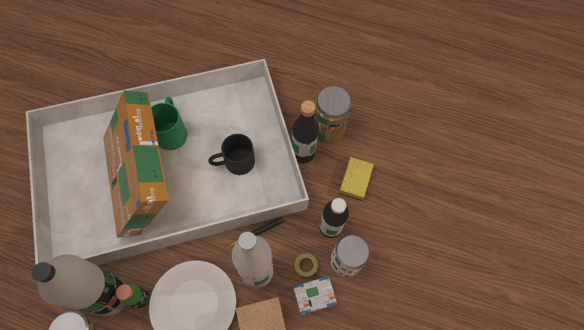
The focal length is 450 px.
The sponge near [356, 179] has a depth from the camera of 109 centimeters.
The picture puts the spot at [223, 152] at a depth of 108 centimeters.
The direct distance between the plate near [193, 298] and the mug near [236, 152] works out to 37 centimeters.
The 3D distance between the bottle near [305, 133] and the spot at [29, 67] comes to 81 centimeters.
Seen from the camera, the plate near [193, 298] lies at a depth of 100 centimeters.
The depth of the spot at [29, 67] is 123 centimeters.
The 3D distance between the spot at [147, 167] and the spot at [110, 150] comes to 20 centimeters.
